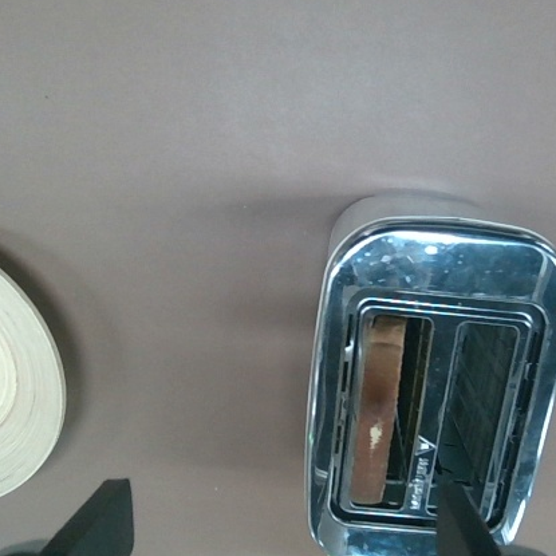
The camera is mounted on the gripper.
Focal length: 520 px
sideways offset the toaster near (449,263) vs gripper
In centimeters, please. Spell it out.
eight centimetres right

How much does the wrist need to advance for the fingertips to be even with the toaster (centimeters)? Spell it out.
fourteen centimetres

